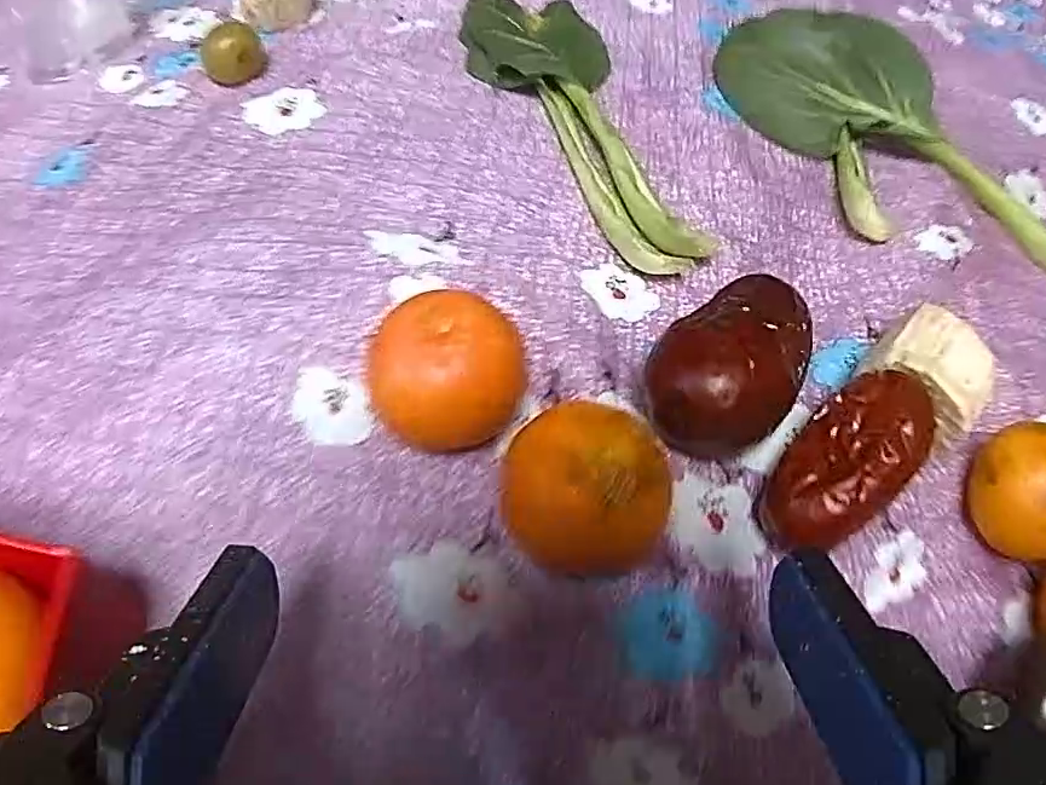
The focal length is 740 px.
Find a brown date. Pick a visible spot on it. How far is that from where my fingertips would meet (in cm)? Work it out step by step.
Where the fingertips would meet: pixel (524, 546), depth ≈ 13.1 cm
Brown date: pixel (724, 370), depth ≈ 14.7 cm
Forward = object depth − fingertip depth = 14.7 − 13.1 = 1.6 cm
Right of the fingertips ≈ 4.1 cm
Down from the fingertips ≈ -3.1 cm
Distance = √(forward² + right² + down²) = √(1.6² + 4.1² + (-3.1)²) = 5.4 cm
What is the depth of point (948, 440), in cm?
15.1
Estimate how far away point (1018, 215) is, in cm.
21.9
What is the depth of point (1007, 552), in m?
0.142
